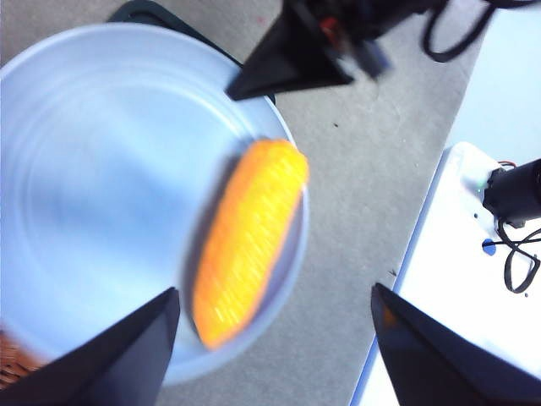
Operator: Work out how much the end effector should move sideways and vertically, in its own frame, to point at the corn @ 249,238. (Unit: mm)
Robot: Left: 19 mm; down: 39 mm.
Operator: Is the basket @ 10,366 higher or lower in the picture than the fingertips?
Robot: Lower.
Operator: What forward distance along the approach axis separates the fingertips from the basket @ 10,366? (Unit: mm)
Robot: About 71 mm.
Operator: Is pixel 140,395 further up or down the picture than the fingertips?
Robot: Down.
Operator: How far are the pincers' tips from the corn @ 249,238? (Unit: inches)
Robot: About 5.2 in.
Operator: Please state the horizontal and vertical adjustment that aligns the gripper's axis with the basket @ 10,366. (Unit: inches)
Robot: Left: 6.2 in; down: 3.8 in.
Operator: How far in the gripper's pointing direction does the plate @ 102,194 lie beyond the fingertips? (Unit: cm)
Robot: About 11.4 cm.
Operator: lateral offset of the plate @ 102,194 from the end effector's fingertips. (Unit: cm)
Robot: Left: 10.6 cm.
